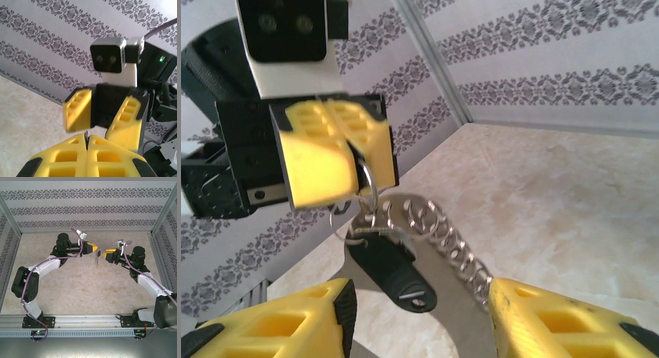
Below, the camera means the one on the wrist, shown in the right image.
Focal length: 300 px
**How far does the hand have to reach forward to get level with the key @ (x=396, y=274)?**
Still 0.025 m.

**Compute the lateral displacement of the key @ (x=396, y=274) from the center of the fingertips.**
It comes to 0.010 m left.

